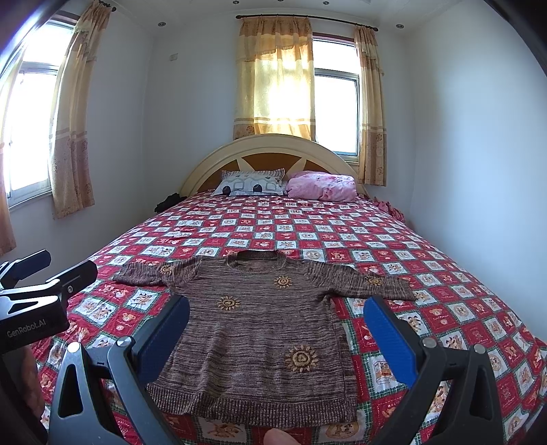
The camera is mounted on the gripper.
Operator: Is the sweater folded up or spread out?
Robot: The sweater is spread out flat with its sleeves stretched to the sides.
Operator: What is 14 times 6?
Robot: 14 times 6 is 84.
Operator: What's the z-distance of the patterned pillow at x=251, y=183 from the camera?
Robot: 1.69 m.
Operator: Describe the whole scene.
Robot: A brown sweater with round sun-like designs lies on a bed covered in a red and white patterned bedspread. Two pillows rest against a curved headboard, and curtained windows let in daylight. Black and blue gripper parts show at the bottom and left of the view.
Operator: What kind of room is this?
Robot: It is a bedroom with a large bed and tall windows.
